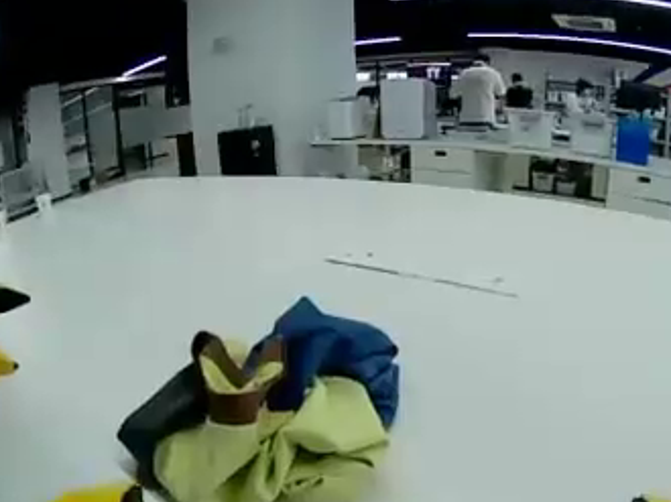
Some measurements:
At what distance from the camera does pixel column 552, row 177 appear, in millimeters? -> Maybe 4373 millimeters.
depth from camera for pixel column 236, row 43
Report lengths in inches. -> About 120.7 inches from the camera.
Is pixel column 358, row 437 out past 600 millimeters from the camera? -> No
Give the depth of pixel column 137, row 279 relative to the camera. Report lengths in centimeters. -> 63.2 centimeters or so.
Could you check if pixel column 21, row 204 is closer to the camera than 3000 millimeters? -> No
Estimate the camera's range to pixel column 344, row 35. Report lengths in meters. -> Looks like 3.479 meters.
